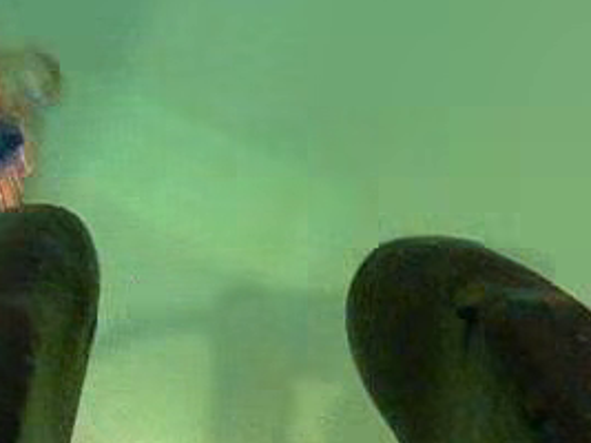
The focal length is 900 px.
Prompt: How far does the spot at (189,120) lie from the point of view of this shot, in cm?
Response: 23.4

Prompt: Seen from the camera, which is farther off, the spot at (326,54) or the spot at (271,437)?
Response: spot at (326,54)

Prompt: Compared with the spot at (470,118), is the spot at (437,357) closer to the camera? (yes/no)
Response: yes

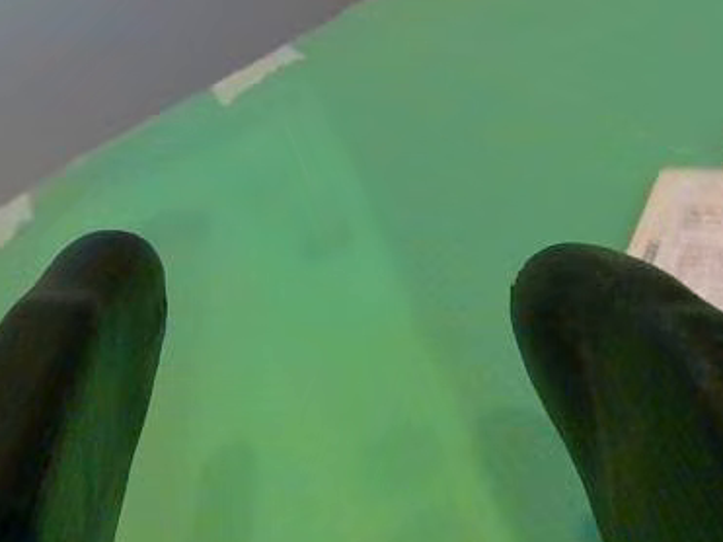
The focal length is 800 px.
Prompt: How far does the spot at (129,305) lie from the point of view of this shot, in cm?
Response: 8.7

Prompt: Seen from the camera, which is farther off, the spot at (131,36) or the spot at (644,170)?
Response: spot at (131,36)

Prompt: Compared with the spot at (38,410), is the spot at (133,266) closer to the camera? (yes/no)
Response: no

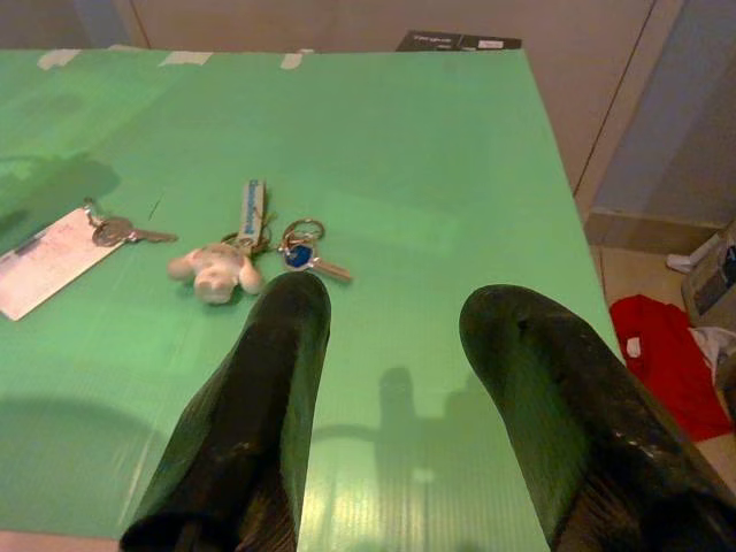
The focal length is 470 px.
Prompt: How far does the spot at (99,158) lie from the point of view of this shot, in cm?
Response: 37.3

Prompt: Seen from the camera, which is farther off, the spot at (58,222) or the spot at (470,322)?
Response: spot at (58,222)

Prompt: Compared with the spot at (31,366), is the spot at (112,140) closer to the camera? (yes/no)
Response: no

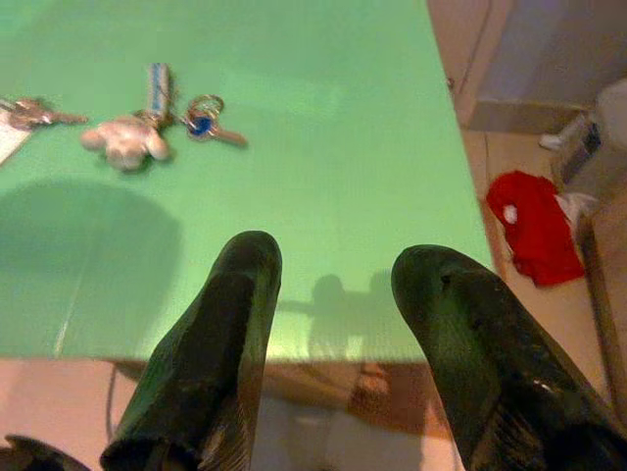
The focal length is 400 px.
Prompt: How far does the spot at (514,211) lie from the point of view of this shot, in cm?
Response: 82.3

Prompt: Seen from the camera, which is farther off, the spot at (447,350) or the spot at (120,328)?
Response: spot at (120,328)

Prompt: Compared with the spot at (498,164), is the spot at (274,47) closer to the camera? (yes/no)
Response: yes

